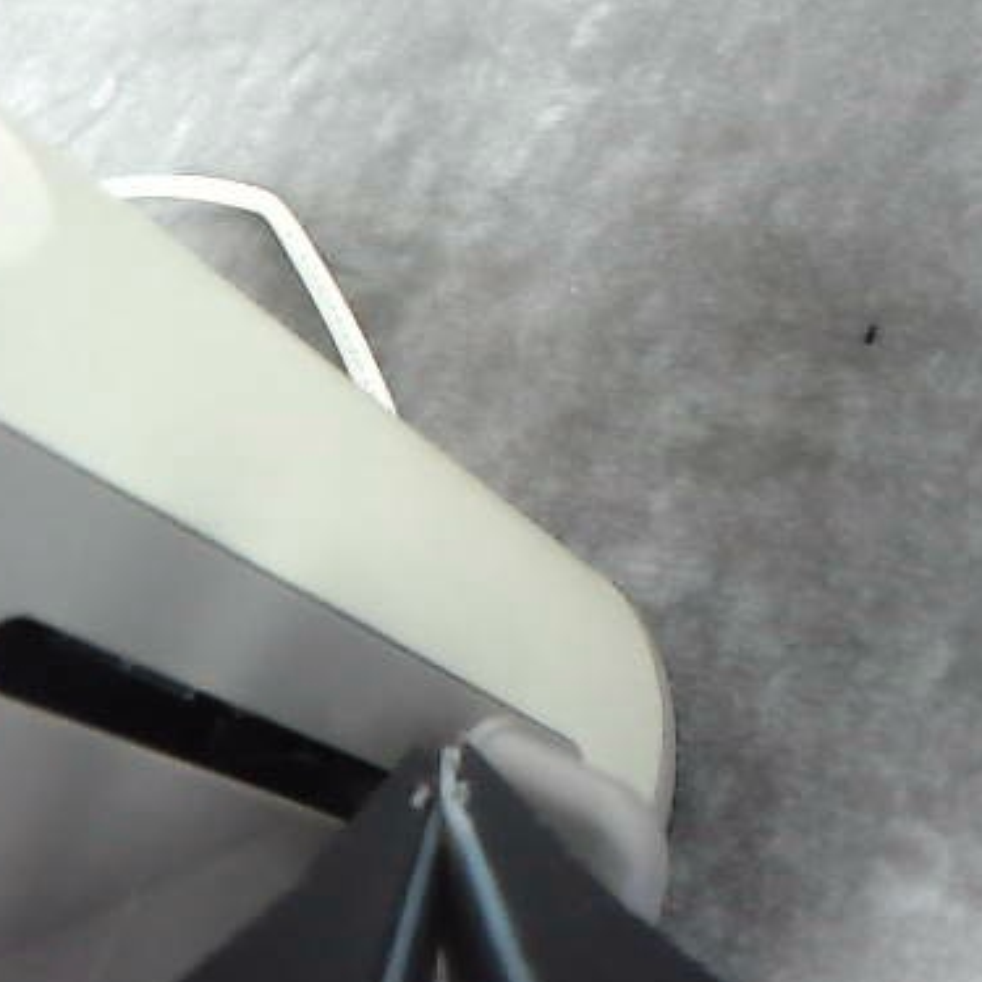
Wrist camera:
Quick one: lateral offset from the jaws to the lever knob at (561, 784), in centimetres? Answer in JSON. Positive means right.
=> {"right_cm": 1.4}
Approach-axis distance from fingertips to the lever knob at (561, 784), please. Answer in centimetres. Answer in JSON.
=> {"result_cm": 2.5}
